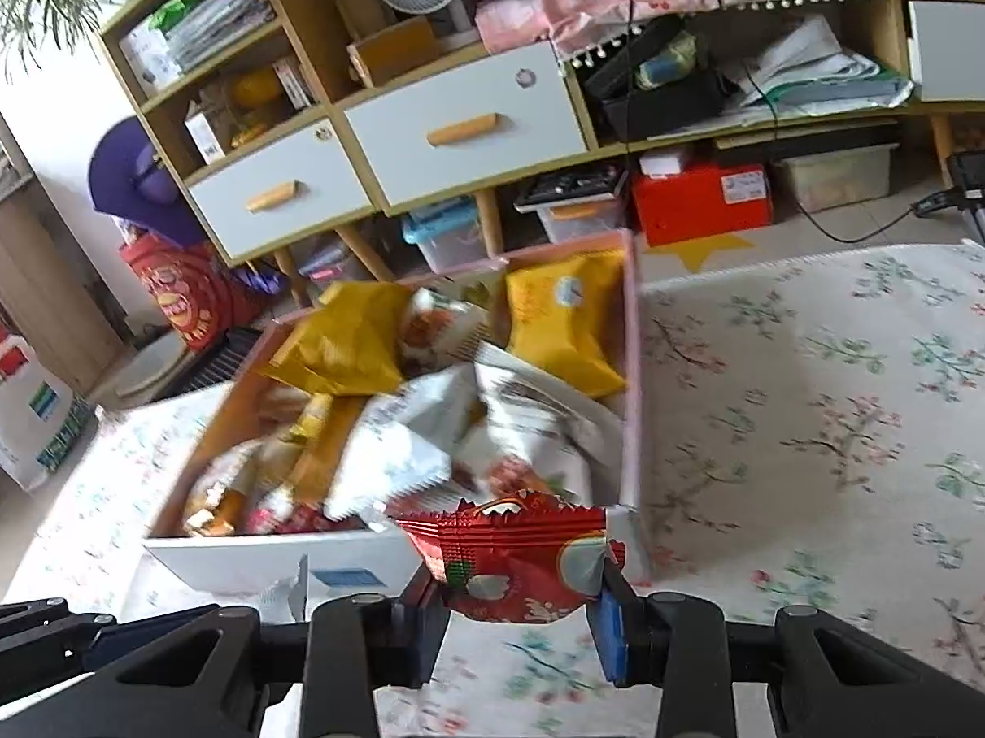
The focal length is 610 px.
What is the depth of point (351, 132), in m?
0.903
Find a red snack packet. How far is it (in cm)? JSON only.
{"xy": [514, 559], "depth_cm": 11.5}
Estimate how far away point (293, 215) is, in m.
1.039
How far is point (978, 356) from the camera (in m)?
0.229
